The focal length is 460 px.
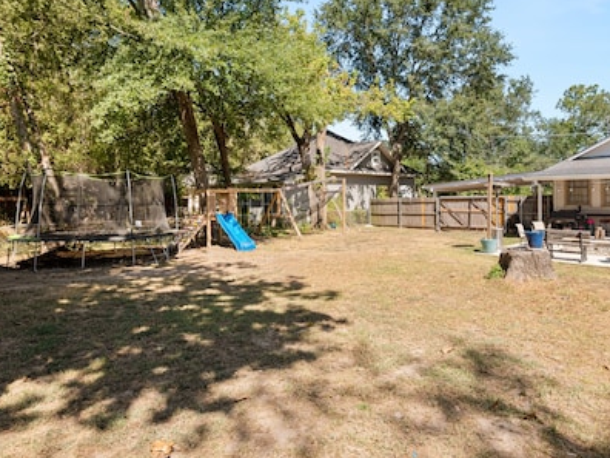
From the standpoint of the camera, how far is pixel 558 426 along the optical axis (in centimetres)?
315

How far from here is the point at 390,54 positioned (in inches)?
1154

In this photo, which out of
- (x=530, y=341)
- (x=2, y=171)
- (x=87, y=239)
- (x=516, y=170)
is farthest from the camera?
(x=516, y=170)

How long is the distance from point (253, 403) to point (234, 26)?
12656 millimetres

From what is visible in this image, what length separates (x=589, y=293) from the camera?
22.7ft

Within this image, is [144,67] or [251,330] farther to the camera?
[144,67]

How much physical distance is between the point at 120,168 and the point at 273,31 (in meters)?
10.0

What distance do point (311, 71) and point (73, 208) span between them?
30.9ft

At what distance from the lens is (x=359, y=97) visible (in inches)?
982

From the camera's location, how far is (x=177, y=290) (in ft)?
27.1

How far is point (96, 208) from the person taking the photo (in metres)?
12.6

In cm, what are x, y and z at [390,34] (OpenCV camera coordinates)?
(561, -1269, 2847)

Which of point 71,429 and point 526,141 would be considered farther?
point 526,141

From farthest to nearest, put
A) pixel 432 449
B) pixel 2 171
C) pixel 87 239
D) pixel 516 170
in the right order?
pixel 516 170 → pixel 2 171 → pixel 87 239 → pixel 432 449

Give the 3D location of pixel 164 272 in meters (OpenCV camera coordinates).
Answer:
(-3.02, 0.90, 10.36)

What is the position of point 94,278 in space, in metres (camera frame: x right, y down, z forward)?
(-4.16, 0.95, 9.69)

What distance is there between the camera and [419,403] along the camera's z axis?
11.8ft

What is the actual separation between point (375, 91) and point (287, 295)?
64.5ft

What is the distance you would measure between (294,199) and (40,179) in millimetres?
13429

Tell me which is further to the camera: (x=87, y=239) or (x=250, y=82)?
(x=250, y=82)

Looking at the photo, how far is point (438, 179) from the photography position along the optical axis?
29814 millimetres

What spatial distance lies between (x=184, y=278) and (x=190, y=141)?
7.05 metres

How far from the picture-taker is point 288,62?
13191 mm
